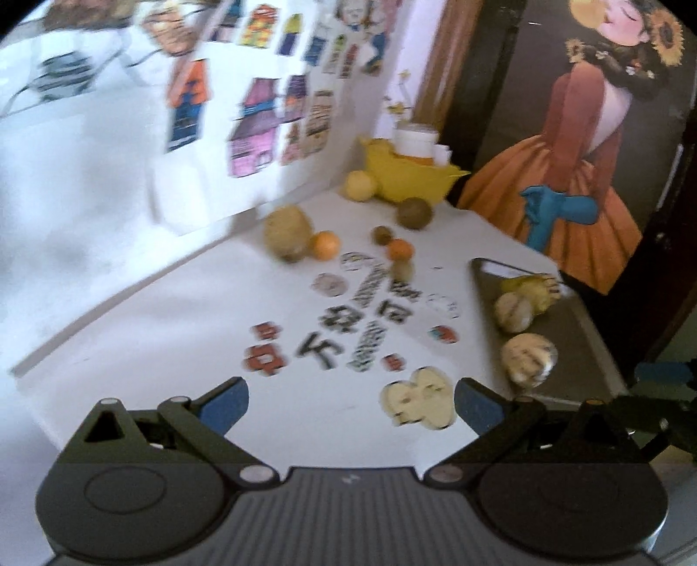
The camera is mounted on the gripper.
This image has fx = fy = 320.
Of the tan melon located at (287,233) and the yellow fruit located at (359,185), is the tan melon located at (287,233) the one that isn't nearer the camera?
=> no
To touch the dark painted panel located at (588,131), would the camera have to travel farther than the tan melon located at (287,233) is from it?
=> yes
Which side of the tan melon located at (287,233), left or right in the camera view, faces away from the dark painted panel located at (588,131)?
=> left
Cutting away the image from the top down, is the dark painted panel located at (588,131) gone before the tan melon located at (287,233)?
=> yes
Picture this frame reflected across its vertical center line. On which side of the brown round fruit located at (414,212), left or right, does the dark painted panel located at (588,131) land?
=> left
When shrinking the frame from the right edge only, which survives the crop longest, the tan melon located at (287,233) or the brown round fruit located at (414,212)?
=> the tan melon
